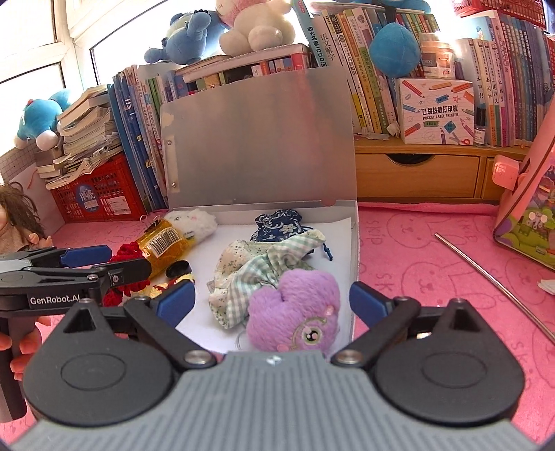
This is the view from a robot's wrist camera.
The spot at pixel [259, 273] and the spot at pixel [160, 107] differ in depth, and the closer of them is the spot at pixel [259, 273].
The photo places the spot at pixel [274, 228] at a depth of 30.6 cm.
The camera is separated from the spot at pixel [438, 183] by 32.4 cm.
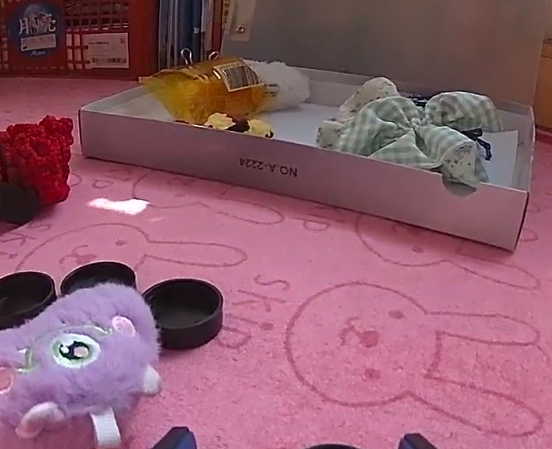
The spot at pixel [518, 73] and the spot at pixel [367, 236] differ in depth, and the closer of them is the spot at pixel [367, 236].
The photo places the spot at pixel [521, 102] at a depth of 47.0 cm.
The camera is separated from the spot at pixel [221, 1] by 59.9 cm.
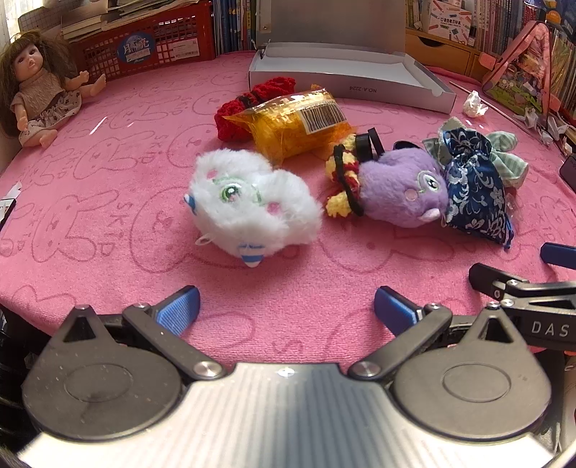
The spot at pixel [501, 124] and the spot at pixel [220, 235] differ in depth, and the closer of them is the spot at pixel [220, 235].
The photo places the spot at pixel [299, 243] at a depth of 16.1 cm.
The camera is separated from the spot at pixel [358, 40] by 44.7 cm.
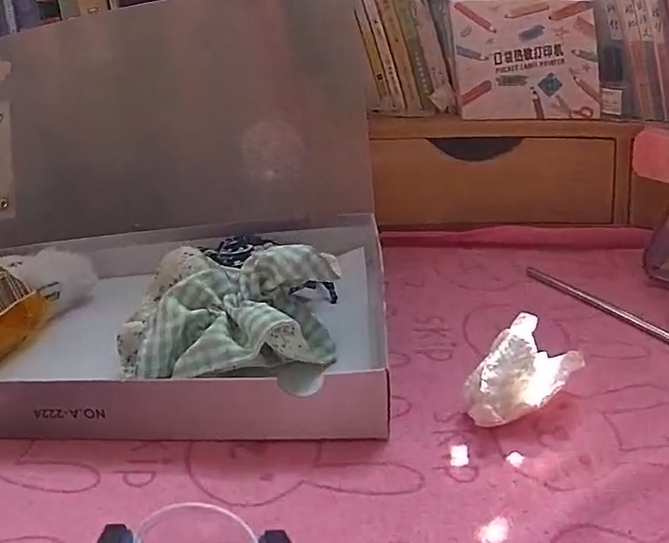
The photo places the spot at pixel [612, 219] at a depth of 54.5 cm.
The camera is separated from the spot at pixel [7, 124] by 52.3 cm.
